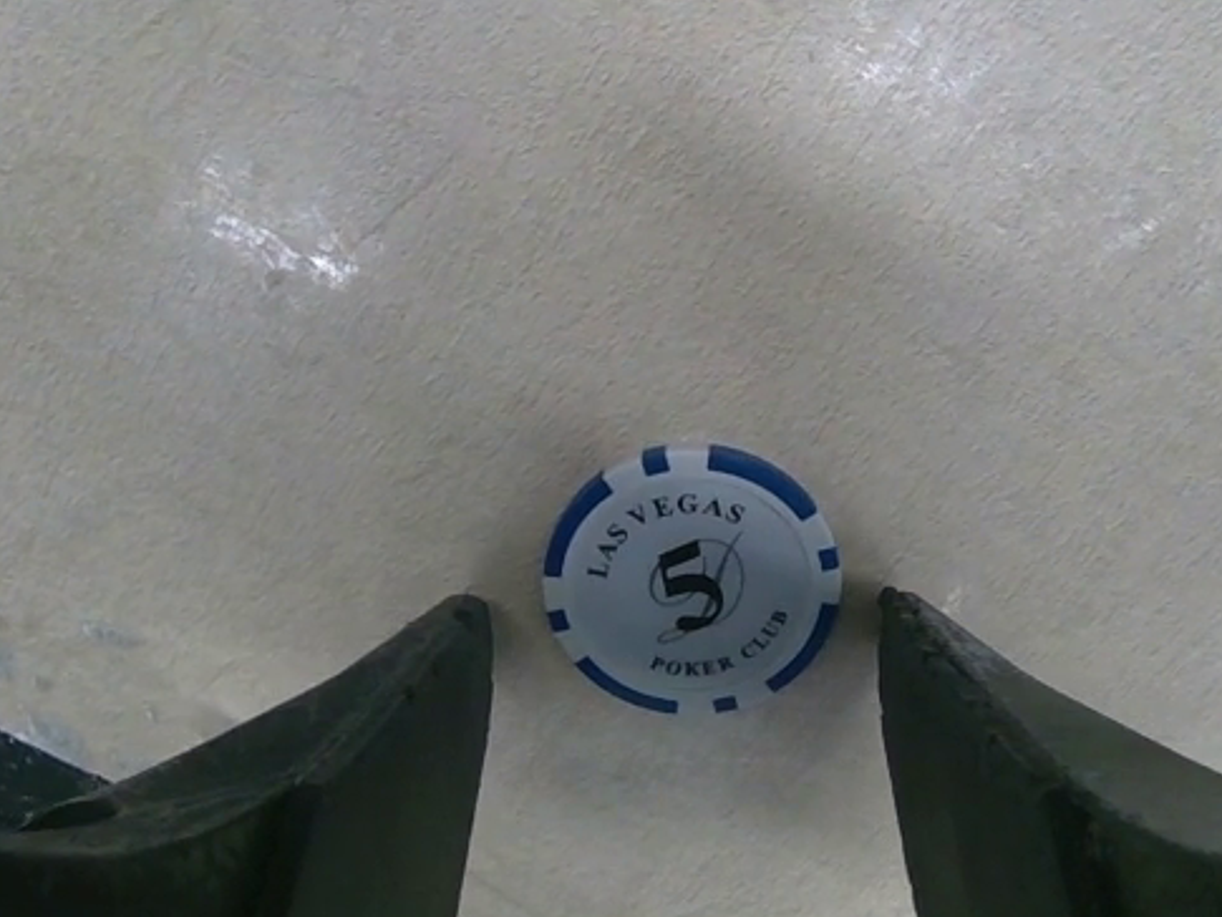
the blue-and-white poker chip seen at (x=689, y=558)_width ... 0.04 metres
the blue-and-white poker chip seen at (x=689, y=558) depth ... 0.15 metres
